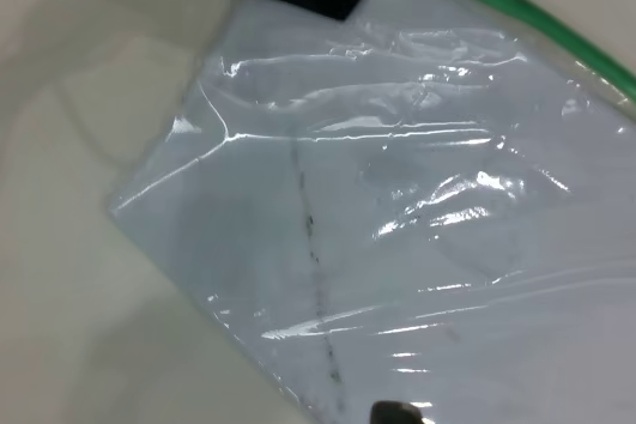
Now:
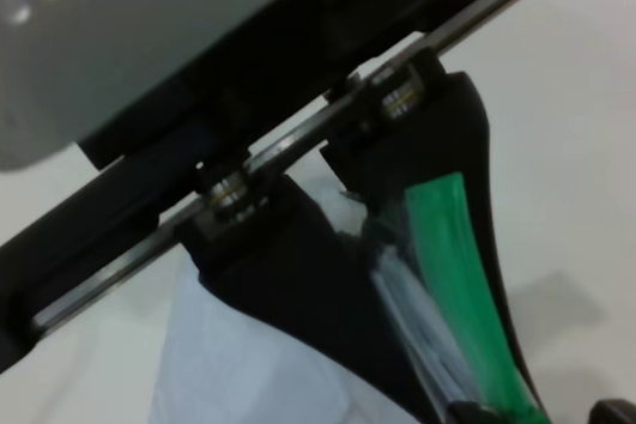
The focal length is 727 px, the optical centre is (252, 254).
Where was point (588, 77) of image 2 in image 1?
out of view
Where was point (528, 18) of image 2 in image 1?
out of view
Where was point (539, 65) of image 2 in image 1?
out of view
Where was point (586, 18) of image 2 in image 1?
out of view
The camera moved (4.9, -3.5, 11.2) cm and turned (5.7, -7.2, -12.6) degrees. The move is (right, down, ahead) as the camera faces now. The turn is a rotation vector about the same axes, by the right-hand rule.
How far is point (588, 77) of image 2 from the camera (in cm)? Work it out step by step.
Same point in image 1: out of view, so can't triangulate
Estimated depth ≈ 33.2 cm
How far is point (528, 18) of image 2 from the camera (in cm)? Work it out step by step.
Same point in image 1: out of view, so can't triangulate
Estimated depth ≈ 35.8 cm
